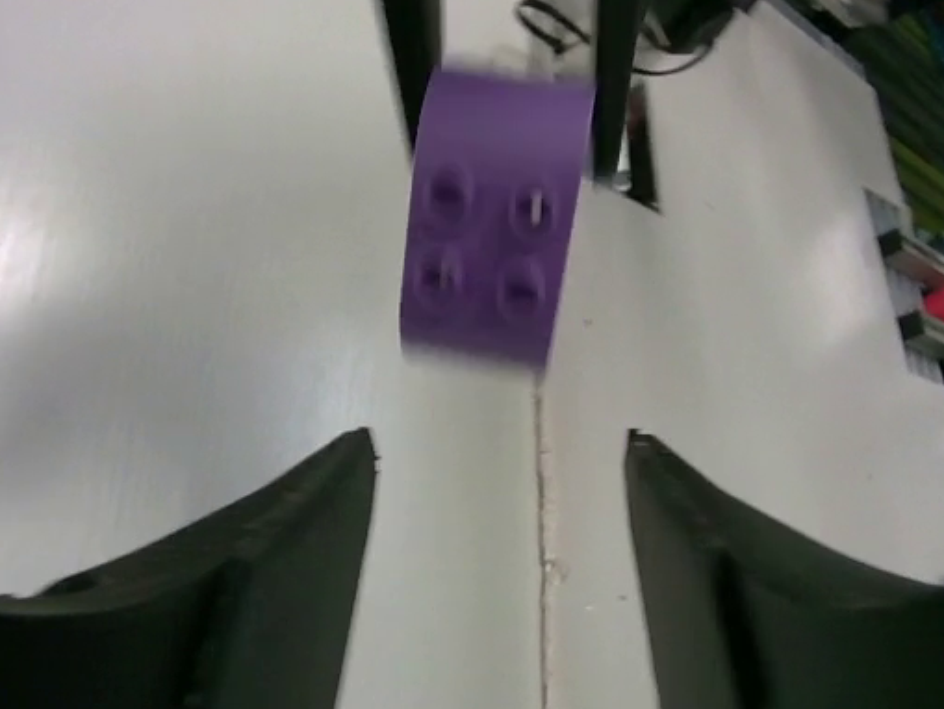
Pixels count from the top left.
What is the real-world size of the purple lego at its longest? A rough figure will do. 2 inches
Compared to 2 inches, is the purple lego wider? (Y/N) N
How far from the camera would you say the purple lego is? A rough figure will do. 5 inches
